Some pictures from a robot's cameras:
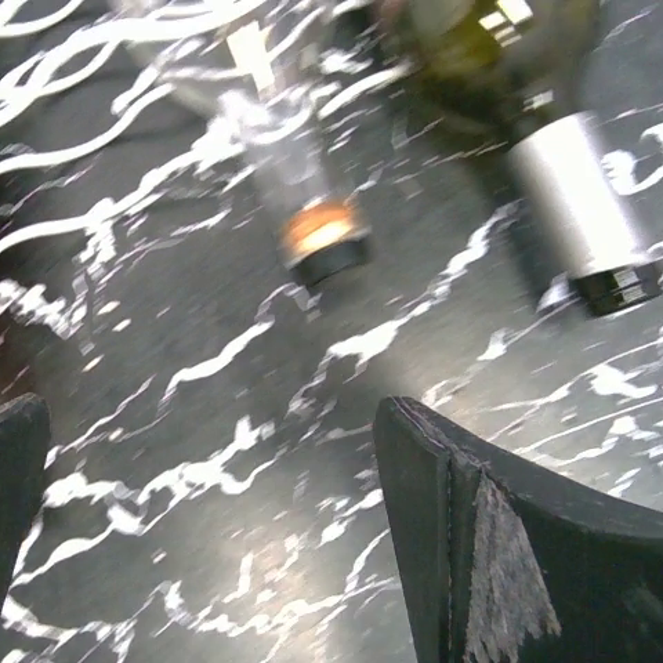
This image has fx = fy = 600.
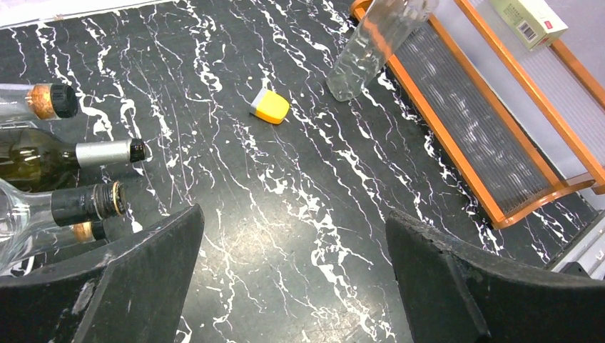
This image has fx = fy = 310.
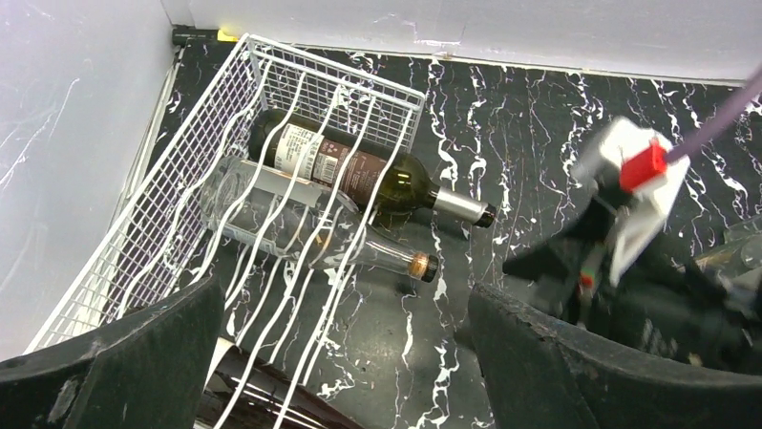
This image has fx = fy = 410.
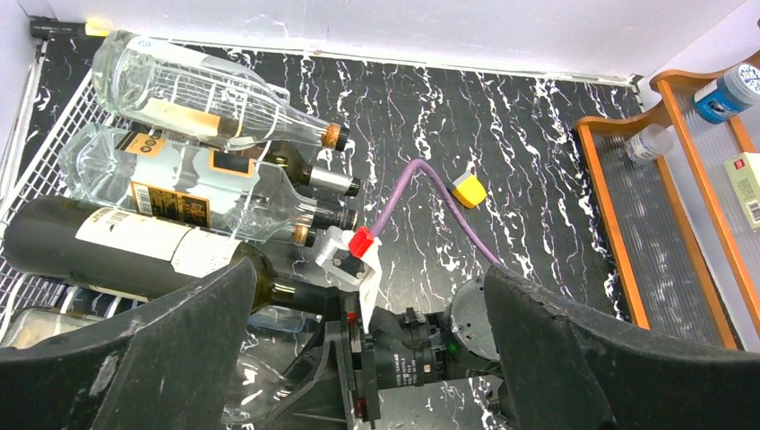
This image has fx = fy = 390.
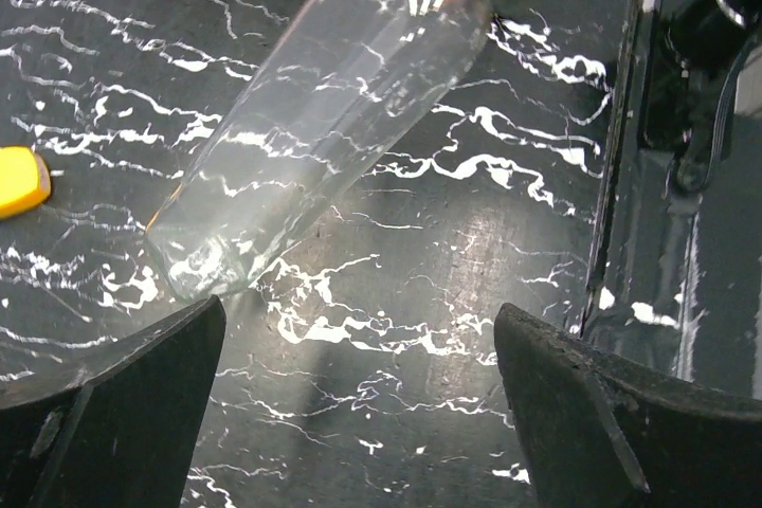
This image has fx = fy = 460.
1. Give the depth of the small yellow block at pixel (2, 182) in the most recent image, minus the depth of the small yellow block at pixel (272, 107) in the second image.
-149 millimetres.
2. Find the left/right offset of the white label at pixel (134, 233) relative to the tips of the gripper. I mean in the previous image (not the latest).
Left by 203 millimetres.
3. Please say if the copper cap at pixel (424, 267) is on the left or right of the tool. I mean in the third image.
Right.
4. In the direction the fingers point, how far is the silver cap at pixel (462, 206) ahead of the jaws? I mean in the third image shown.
Around 239 millimetres.
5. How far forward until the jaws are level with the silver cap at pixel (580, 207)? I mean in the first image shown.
Around 80 millimetres.
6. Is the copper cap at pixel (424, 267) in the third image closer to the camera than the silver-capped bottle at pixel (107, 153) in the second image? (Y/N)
N.
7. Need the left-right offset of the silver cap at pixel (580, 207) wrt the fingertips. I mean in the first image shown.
Right by 123 millimetres.
